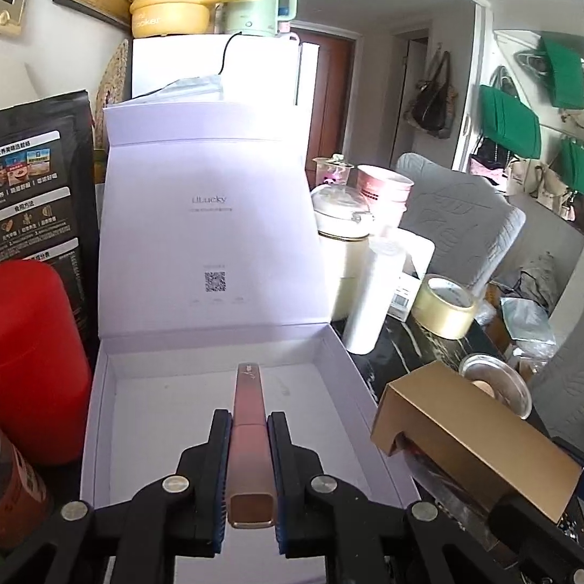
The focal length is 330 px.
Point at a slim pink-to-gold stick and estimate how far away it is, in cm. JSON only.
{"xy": [251, 491], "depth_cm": 8.0}
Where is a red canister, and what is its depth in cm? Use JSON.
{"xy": [9, 335], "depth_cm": 15.9}
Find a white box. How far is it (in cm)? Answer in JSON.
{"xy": [173, 340], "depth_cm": 29.8}
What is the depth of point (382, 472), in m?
0.228
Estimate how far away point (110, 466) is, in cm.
24.2
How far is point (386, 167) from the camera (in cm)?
258.6
